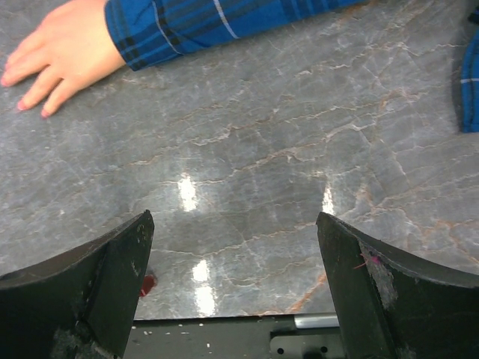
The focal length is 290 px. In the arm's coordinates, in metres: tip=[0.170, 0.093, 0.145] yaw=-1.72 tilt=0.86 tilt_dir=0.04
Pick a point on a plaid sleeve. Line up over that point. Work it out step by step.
Plaid sleeve: at (194, 22)
Where the gripper would land: (264, 198)
Offset right in the picture ≈ -0.048 m
Offset up in the picture ≈ 0.144 m
Picture right, in the arm's axes = (cos(yaw), sin(yaw)) = (cos(-1.72), sin(-1.72)) = (-0.149, -0.989)
Picture up, in the arm's axes = (-sin(yaw), cos(yaw)) = (0.989, -0.149)
Move = offset right × picture right + offset up × picture up = -0.048 × (-0.149, -0.989) + 0.144 × (0.989, -0.149) = (0.150, 0.026) m
New position = tip + move = (0.170, 0.093) + (0.150, 0.026) = (0.320, 0.119) m
Distance to move = √(0.150² + 0.026²) = 0.152 m
Already lined up (within 0.02 m)? 0.152 ≥ 0.02, so no
